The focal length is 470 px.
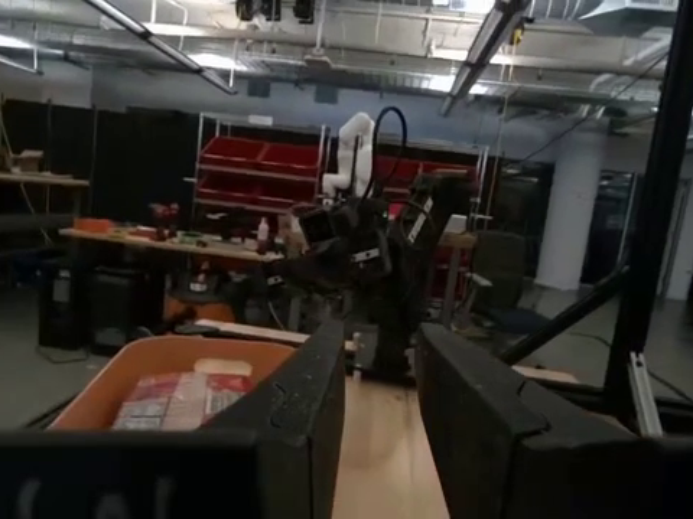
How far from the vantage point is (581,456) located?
1.85 inches

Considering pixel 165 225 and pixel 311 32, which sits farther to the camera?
pixel 311 32

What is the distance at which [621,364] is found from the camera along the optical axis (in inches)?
27.12

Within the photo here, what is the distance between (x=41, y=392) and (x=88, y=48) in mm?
3803

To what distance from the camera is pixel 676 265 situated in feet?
14.474

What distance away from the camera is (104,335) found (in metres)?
2.700

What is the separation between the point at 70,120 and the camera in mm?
3991

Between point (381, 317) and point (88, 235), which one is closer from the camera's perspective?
point (381, 317)

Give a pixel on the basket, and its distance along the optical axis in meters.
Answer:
(110,397), 0.400 meters

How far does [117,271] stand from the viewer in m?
2.716

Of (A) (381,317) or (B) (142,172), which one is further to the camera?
(B) (142,172)

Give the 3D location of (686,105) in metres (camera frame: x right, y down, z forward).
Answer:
(0.471, -0.213, 0.647)

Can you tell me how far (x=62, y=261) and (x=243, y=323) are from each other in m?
1.147

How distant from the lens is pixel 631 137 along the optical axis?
4.714 metres

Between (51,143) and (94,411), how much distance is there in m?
4.423

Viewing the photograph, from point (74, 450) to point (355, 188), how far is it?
248.2cm

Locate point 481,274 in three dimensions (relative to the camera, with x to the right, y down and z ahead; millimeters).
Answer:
(873, 98, 3034)

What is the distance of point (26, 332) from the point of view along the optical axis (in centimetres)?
288.0
